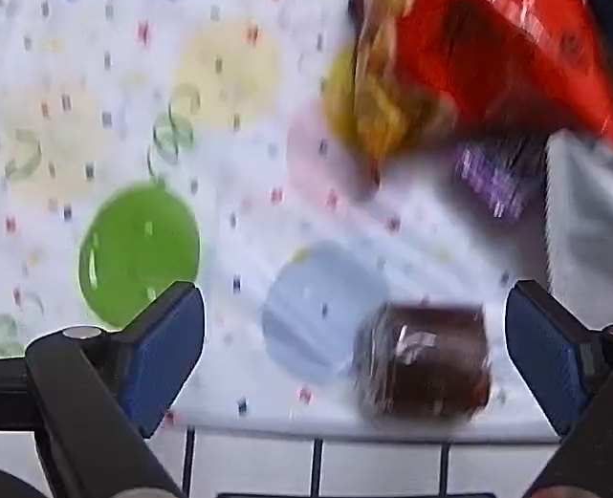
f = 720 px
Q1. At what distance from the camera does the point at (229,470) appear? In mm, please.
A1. 210 mm

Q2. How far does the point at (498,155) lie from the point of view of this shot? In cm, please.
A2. 22.0 cm

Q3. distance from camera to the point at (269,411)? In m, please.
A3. 0.215 m

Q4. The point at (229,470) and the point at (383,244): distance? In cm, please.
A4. 8.7 cm

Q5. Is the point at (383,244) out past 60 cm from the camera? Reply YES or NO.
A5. NO

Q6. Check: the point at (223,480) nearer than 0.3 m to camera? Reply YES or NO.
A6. YES

